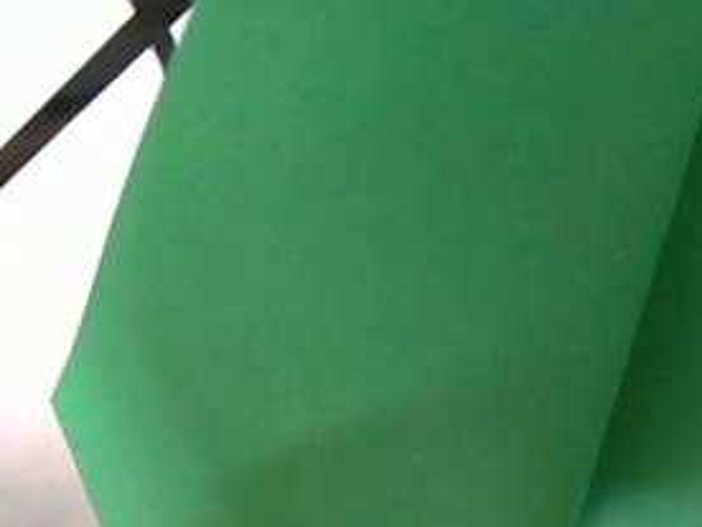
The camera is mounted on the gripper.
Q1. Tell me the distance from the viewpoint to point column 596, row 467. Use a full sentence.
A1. Measured from the camera, point column 596, row 467 is 8.9 cm away.

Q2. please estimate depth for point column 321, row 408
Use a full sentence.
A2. In this image, the depth of point column 321, row 408 is roughly 10.2 cm.

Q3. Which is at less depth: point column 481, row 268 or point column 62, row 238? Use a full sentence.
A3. Weighing point column 481, row 268 against point column 62, row 238 for camera distance, the nearer is point column 481, row 268.

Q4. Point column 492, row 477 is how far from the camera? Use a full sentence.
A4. The photo places point column 492, row 477 at a depth of 9.4 cm.

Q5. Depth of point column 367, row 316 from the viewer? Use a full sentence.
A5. Relative to the camera, point column 367, row 316 sits at a depth of 9.7 cm.

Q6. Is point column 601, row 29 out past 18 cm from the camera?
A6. No

